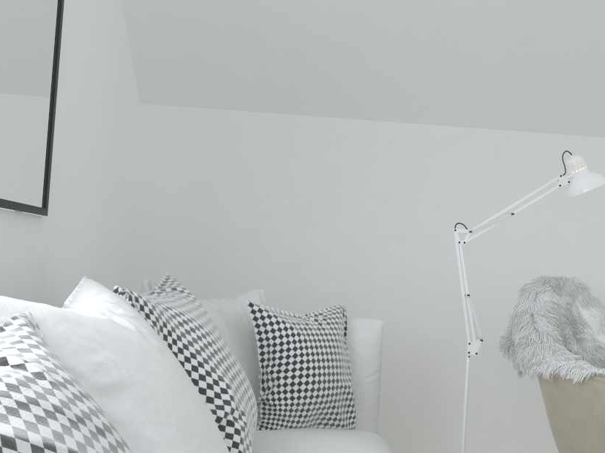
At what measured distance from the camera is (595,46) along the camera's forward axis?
262 centimetres

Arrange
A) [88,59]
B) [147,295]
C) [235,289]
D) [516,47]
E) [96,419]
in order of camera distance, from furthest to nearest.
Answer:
[235,289], [516,47], [88,59], [147,295], [96,419]

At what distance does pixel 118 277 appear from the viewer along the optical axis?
8.96 ft

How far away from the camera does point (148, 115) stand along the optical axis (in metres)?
2.95

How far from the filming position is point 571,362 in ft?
6.66

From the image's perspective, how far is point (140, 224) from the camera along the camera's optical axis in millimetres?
2924

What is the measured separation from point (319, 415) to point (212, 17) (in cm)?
156

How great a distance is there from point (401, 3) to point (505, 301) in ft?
4.63

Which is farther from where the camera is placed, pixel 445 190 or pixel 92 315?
pixel 445 190

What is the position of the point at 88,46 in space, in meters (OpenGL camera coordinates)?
(-0.70, 0.59, -2.11)

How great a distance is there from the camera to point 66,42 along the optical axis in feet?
6.21

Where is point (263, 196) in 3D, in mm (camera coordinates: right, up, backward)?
(-177, 138, -2958)

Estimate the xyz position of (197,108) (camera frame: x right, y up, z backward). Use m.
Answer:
(-0.48, 0.54, -2.96)

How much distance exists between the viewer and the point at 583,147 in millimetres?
3047

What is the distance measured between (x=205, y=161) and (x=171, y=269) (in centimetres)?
51

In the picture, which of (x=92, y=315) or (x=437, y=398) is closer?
(x=92, y=315)

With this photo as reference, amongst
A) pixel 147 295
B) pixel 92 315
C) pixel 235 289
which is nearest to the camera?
pixel 92 315

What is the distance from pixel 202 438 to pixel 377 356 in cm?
134

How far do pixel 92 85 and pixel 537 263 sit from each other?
2075mm

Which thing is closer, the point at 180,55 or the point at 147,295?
the point at 147,295

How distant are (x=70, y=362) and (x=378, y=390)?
1.58 metres

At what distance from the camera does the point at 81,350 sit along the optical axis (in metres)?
0.86

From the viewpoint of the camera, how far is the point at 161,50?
2.69 metres
